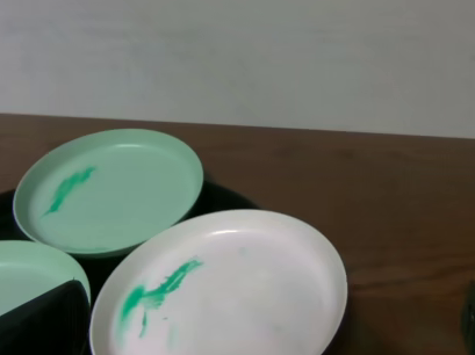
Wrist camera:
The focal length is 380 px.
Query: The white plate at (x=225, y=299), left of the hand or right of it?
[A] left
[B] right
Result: [A]
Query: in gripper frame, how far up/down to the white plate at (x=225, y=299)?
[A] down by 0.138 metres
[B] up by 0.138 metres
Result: [A]
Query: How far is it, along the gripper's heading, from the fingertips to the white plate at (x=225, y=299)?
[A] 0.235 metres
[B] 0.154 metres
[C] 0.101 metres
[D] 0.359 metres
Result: [B]
